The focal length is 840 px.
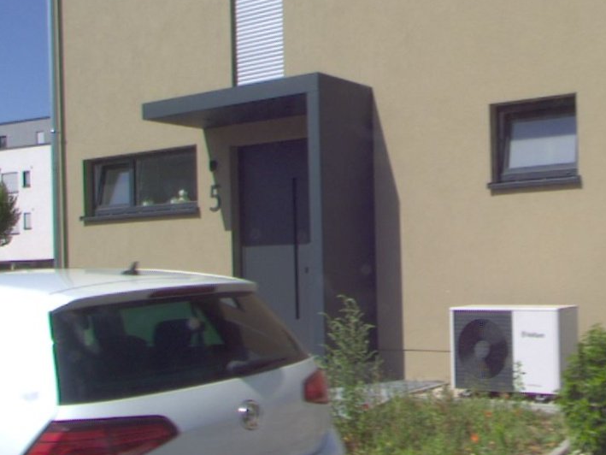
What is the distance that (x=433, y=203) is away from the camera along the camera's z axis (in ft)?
28.3

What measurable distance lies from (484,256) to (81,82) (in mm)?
6743

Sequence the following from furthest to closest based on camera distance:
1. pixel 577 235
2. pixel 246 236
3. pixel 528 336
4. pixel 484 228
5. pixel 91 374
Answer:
pixel 246 236
pixel 484 228
pixel 577 235
pixel 528 336
pixel 91 374

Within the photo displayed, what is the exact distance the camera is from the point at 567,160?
25.8 feet

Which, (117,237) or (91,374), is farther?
(117,237)

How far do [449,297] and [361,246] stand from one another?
1089 mm

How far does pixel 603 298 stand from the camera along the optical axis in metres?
7.38

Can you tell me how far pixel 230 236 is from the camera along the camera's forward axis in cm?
1055

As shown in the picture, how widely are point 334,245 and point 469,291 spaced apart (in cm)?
143

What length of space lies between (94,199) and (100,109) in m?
1.21

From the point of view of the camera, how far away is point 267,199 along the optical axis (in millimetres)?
10285

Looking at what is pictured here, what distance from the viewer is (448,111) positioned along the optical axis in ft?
28.1

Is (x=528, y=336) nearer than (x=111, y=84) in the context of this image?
Yes

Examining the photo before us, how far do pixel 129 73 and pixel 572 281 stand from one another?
6.79 m

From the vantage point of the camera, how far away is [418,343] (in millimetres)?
8707

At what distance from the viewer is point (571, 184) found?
7603 millimetres

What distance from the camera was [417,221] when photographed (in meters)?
8.75

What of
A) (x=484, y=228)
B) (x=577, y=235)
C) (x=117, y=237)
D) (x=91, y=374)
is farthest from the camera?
(x=117, y=237)

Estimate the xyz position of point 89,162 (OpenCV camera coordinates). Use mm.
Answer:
(-2879, -853, 12367)

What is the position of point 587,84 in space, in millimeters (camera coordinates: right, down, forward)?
(2639, -1290, 7556)

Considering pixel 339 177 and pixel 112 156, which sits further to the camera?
pixel 112 156

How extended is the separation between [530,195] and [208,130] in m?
4.46

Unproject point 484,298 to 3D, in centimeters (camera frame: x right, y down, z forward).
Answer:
(181, 69, 821)
